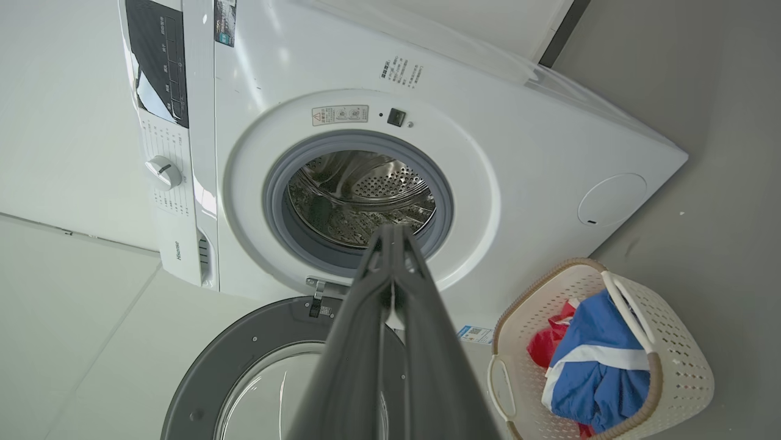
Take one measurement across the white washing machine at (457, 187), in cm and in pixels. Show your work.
Real size ~ 90.9 cm
Opposite edges: (155, 219), (681, 165)
Size in pixels = sqrt((681 - 155)**2 + (219 - 165)**2) = 529 px
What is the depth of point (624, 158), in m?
0.445
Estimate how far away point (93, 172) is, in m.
1.159
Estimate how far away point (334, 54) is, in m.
0.357
